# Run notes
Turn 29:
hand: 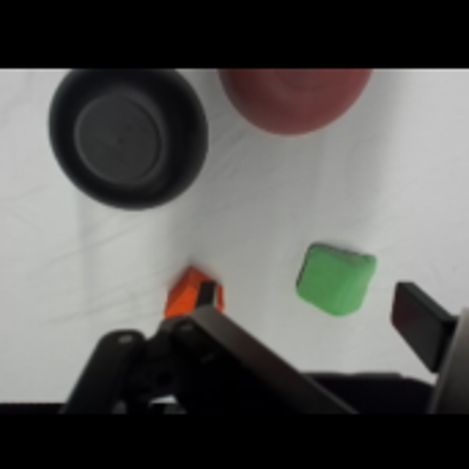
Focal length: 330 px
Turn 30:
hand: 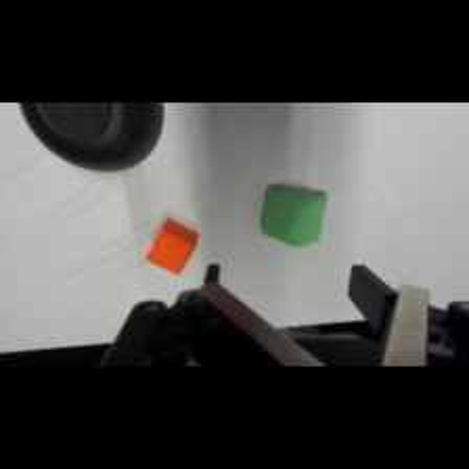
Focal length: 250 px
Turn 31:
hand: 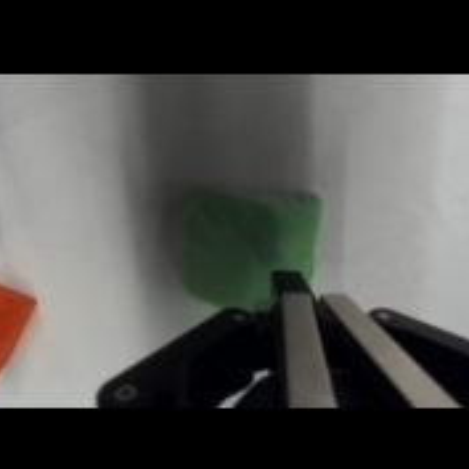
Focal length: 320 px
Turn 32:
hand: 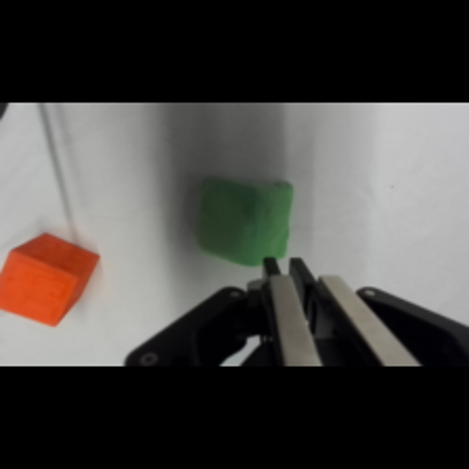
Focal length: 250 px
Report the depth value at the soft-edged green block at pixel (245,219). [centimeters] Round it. The camera is 23 cm from the soft-edged green block at pixel (245,219).
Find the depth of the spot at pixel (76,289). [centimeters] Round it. Estimated at 23 cm.
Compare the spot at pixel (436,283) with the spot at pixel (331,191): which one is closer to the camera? The spot at pixel (331,191) is in front.
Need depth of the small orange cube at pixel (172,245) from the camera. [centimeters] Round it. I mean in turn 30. Around 37 cm.
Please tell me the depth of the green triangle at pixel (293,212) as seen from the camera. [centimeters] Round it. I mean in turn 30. Estimated at 37 cm.
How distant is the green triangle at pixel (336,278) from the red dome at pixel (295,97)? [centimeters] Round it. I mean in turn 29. My estimate is 22 cm.
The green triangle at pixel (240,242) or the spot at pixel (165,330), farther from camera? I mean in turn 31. The spot at pixel (165,330).
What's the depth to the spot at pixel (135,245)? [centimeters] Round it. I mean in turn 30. The spot at pixel (135,245) sits about 42 cm away.
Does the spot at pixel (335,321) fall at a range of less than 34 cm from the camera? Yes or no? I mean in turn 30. No.
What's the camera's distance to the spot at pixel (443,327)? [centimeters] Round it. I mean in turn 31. The camera is 29 cm from the spot at pixel (443,327).
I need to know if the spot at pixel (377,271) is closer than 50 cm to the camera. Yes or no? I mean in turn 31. Yes.
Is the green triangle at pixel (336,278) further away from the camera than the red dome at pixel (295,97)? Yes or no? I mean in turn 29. Yes.
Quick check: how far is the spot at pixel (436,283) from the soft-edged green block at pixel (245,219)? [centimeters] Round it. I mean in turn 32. Just about 30 cm.
